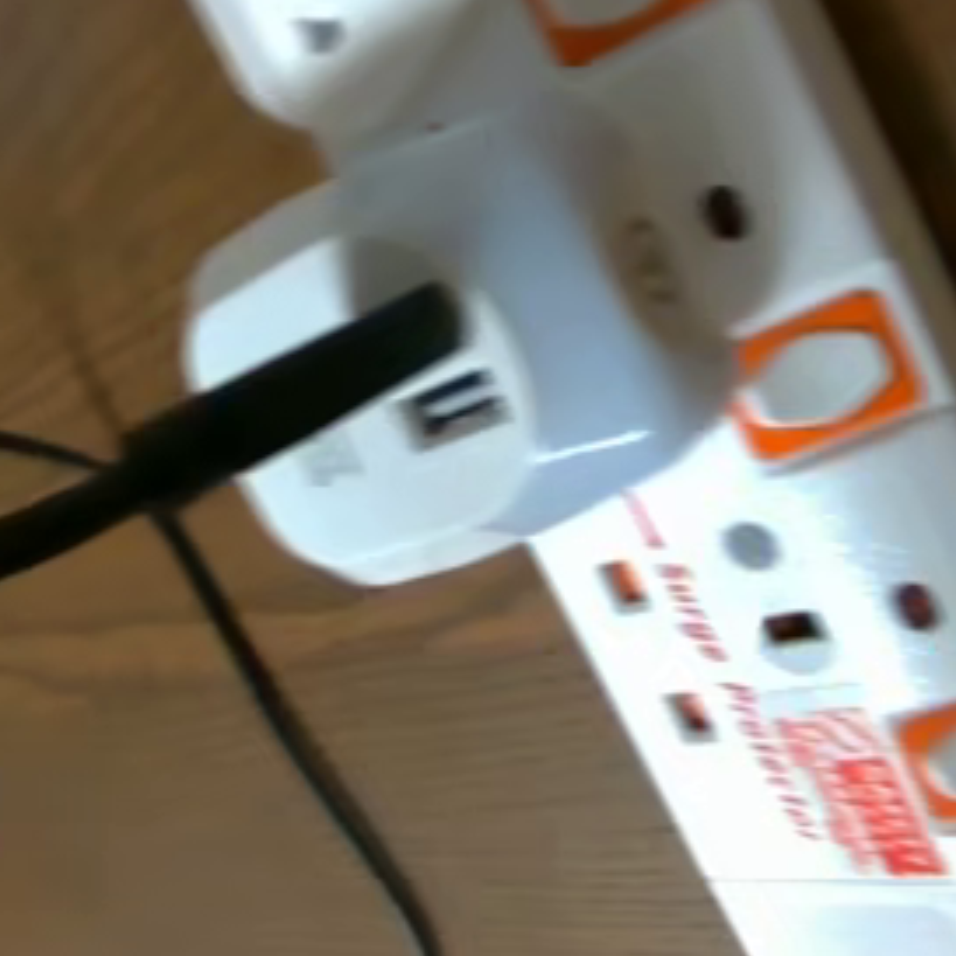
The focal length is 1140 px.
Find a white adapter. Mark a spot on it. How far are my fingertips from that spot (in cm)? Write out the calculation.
Where the fingertips would meet: at (466, 799), depth ≈ 9.5 cm
White adapter: at (576, 393), depth ≈ 11.7 cm
Ahead = object depth − fingertip depth = 11.7 − 9.5 = 2.2 cm
Right of the fingertips ≈ 1.1 cm
Down from the fingertips ≈ -3.4 cm
Total distance = √(ahead² + right² + down²) = √(2.2² + 1.1² + (-3.4)²) = 4.2 cm
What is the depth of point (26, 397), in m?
0.283
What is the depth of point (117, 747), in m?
0.325
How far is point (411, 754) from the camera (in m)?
0.250
